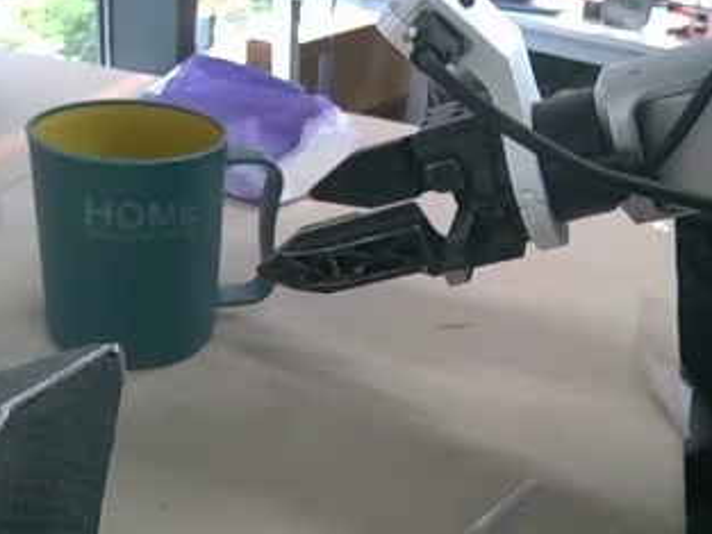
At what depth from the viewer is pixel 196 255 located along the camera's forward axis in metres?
0.36

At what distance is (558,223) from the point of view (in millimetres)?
333

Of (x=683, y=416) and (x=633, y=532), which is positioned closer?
(x=633, y=532)

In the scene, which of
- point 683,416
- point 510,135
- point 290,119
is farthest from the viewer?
point 290,119

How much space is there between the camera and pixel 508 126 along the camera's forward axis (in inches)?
11.90

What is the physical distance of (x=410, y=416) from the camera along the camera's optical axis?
358 millimetres

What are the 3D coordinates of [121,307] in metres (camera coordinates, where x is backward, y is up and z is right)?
(-0.352, -0.016, -0.092)

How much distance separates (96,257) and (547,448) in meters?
0.19

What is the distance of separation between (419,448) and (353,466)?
0.03m

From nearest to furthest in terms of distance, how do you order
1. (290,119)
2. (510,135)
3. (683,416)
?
1. (510,135)
2. (683,416)
3. (290,119)

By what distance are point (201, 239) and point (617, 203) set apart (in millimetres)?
159

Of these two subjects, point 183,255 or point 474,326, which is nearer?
point 183,255

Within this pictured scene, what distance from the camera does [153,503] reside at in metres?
0.30

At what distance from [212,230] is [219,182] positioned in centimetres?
2.1

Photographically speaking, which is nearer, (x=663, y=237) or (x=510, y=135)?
(x=510, y=135)

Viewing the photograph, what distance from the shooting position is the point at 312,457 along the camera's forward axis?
1.081 ft

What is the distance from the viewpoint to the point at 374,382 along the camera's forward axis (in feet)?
1.24

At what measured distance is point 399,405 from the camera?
36.3 centimetres

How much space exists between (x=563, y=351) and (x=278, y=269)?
0.459 feet

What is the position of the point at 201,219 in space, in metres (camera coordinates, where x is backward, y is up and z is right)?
(-0.352, 0.018, -0.060)

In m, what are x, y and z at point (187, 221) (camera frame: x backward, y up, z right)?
(-0.346, 0.017, -0.064)

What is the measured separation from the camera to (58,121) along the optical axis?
1.175ft

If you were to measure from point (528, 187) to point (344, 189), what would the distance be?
0.302 feet
